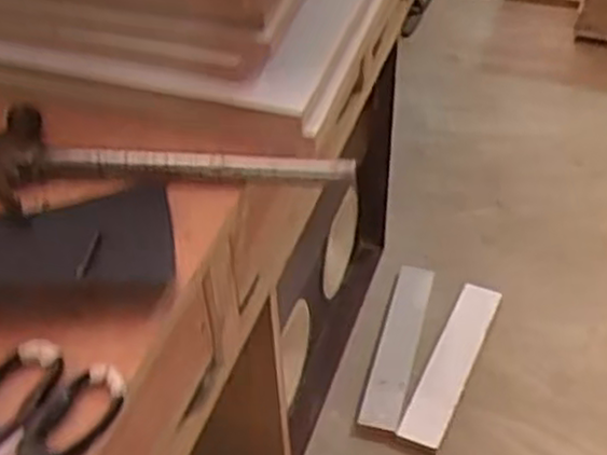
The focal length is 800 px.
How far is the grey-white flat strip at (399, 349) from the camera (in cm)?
140.3
